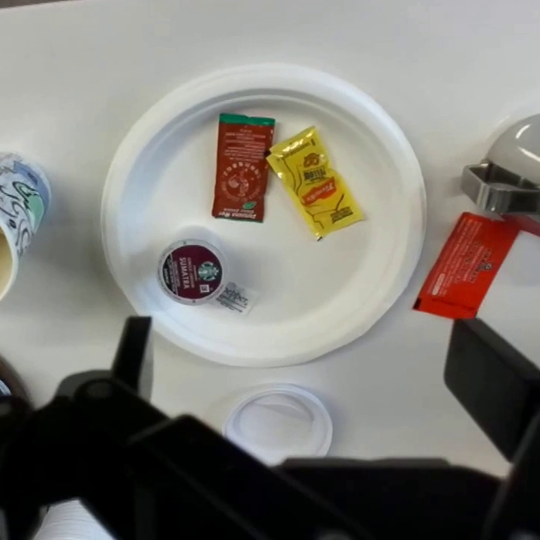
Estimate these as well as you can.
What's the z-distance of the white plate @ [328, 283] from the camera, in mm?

I'd say 416 mm.

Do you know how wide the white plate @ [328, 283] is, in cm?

Somewhere near 22.2 cm.

